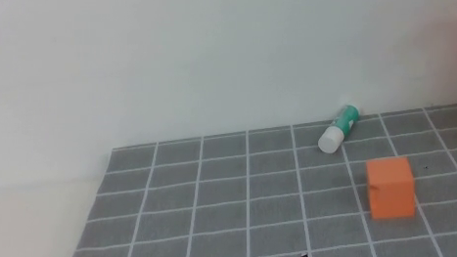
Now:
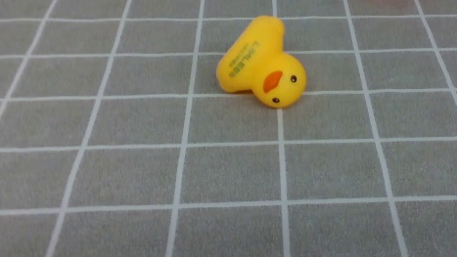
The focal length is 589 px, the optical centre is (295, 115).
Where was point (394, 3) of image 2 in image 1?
[407, 224]
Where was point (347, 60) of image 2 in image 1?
out of view
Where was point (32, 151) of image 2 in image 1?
out of view
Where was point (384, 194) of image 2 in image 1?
out of view
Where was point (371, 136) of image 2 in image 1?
out of view
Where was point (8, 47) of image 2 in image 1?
out of view
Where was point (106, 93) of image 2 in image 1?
out of view
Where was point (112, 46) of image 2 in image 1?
out of view
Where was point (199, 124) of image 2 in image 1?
out of view
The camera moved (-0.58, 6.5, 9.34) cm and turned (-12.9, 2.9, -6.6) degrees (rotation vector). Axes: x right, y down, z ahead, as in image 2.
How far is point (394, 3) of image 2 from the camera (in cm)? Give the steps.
Same point in image 1: (407, 224)
Lens distortion: small
Corrected for the turn = (407, 224) rotated by (12.9, -2.9, 6.6) degrees = (369, 100)
Disparity in y = 100 - 3 = 97 px
Pixels from centre = 100 - 115 = -15 px
Depth = (focal length × move down - pixels from centre × move ahead) / disparity = (589 × 6.5 - (-15) × 9.34) / 97 = (3828.5 - (-140.1)) / 97 = 3968.6 / 97 = 40.9 cm
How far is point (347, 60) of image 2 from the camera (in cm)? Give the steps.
Same point in image 1: out of view, so can't triangulate
Depth by eye ≈ 35.7 cm
